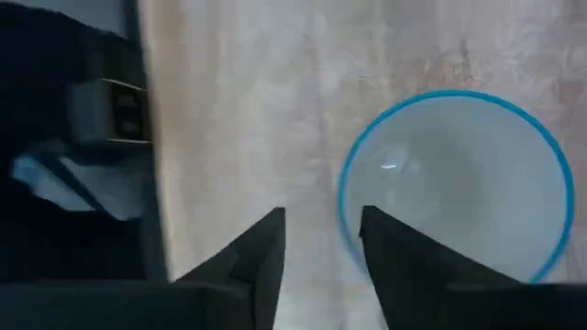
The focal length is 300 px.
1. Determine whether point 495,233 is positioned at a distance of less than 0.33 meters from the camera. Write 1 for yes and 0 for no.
1
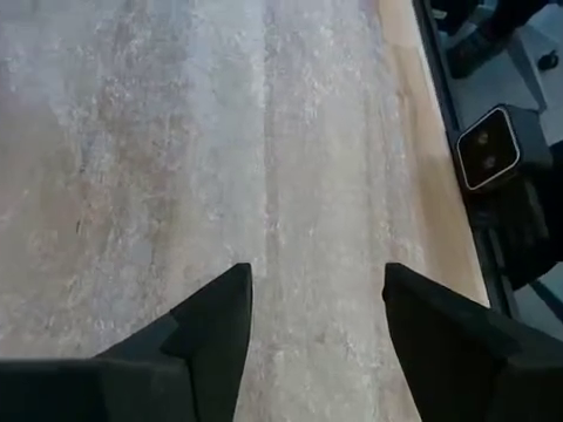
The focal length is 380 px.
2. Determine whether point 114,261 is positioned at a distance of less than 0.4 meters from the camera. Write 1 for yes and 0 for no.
1
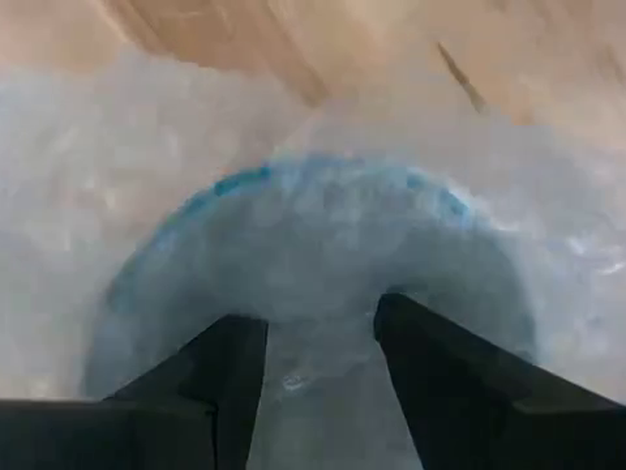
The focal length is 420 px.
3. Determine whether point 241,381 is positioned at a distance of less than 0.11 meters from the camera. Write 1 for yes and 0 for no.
1
